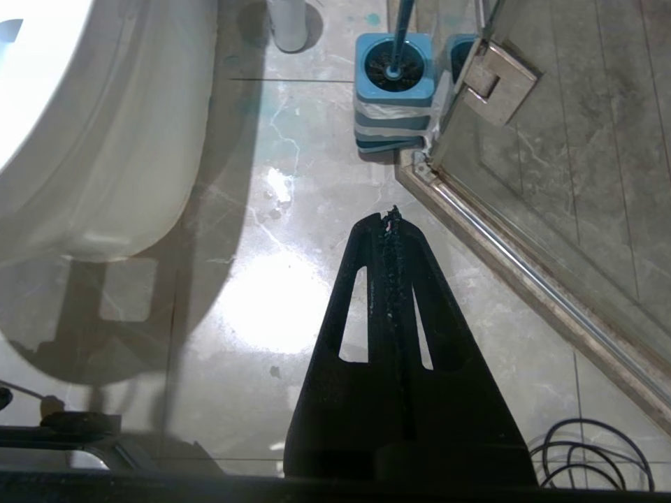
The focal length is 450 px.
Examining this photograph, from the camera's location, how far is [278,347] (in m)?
0.65

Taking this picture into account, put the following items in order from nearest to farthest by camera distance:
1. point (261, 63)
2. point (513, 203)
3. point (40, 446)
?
point (40, 446)
point (513, 203)
point (261, 63)

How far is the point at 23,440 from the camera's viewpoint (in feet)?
1.32

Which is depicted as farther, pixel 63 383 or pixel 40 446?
pixel 63 383

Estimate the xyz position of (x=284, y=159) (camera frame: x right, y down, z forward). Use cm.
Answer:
(-8.1, -14.7, 72.6)

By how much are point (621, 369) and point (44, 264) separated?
83.2 centimetres

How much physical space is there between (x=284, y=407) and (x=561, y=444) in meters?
0.38

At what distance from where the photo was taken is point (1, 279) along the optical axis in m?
0.68

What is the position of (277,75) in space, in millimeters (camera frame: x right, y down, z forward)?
(-99, -298, 771)

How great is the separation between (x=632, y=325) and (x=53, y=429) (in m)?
0.65

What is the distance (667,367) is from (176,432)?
662 mm

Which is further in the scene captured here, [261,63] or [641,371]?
[261,63]

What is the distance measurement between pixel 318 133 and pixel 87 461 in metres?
0.54

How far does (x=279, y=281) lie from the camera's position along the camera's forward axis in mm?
673

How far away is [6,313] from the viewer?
0.67 metres

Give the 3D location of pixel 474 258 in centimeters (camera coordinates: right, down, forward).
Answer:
(20.7, 1.1, 67.3)

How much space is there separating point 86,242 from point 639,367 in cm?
73.6

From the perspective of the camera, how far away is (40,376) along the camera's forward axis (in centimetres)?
64.6

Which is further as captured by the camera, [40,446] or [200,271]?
[200,271]

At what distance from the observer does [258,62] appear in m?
0.78

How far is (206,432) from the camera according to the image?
2.042 ft

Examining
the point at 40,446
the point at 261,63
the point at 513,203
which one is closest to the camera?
the point at 40,446

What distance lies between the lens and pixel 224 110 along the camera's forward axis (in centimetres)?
75.2
